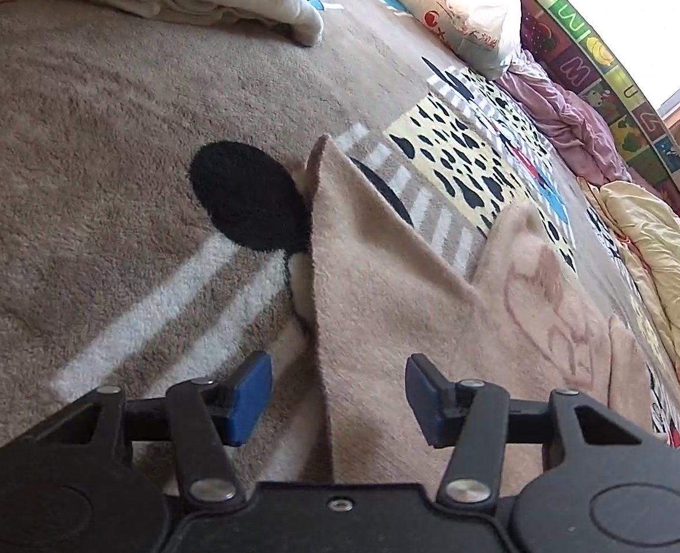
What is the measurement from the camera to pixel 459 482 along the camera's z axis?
6.2 centimetres

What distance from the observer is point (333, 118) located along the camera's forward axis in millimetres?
298

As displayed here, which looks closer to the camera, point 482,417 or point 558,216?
point 482,417

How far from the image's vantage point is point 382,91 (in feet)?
1.345

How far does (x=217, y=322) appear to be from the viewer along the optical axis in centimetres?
15.1

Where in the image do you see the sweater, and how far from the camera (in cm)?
(397, 297), 20.8 cm

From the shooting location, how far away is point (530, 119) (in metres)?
1.084

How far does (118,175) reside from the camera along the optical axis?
15.3 cm

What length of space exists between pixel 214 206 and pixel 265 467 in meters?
0.109

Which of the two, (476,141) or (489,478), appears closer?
(489,478)

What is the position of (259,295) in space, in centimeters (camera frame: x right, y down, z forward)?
(-3.2, 0.7, 17.1)

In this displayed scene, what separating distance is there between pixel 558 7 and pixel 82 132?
5.551ft

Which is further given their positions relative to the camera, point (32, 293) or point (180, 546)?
point (32, 293)

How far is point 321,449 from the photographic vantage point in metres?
0.147

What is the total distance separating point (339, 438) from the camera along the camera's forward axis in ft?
0.468

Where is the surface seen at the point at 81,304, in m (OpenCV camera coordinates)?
(-0.083, 0.010, 0.120)

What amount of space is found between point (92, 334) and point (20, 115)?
100mm

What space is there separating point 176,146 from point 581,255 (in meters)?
0.610
